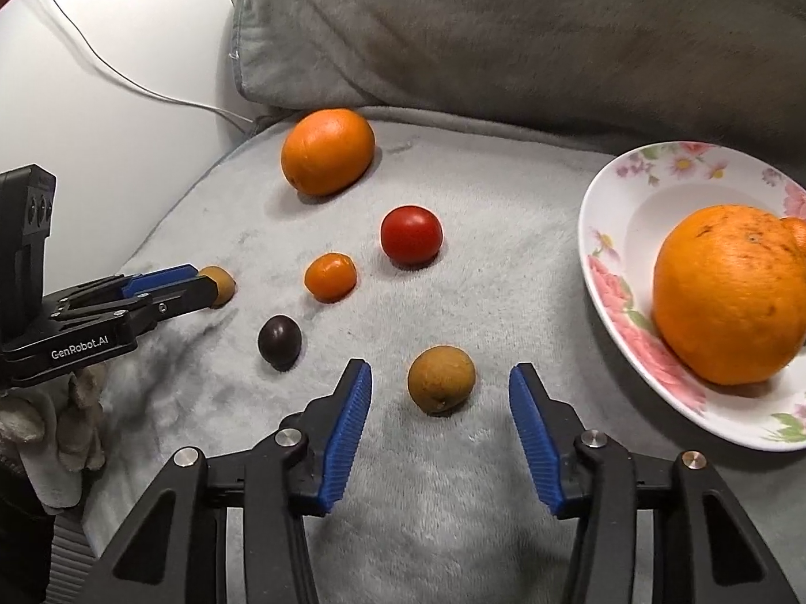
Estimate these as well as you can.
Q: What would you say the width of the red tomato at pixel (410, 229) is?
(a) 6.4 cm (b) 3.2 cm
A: (b)
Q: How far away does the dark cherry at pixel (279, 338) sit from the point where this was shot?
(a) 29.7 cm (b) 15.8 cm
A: (b)
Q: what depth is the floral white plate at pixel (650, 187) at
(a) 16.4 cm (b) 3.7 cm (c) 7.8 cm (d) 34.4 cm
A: (a)
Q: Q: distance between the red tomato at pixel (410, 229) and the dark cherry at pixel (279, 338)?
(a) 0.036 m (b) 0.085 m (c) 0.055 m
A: (b)
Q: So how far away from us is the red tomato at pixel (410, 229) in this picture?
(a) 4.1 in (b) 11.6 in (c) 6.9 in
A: (c)
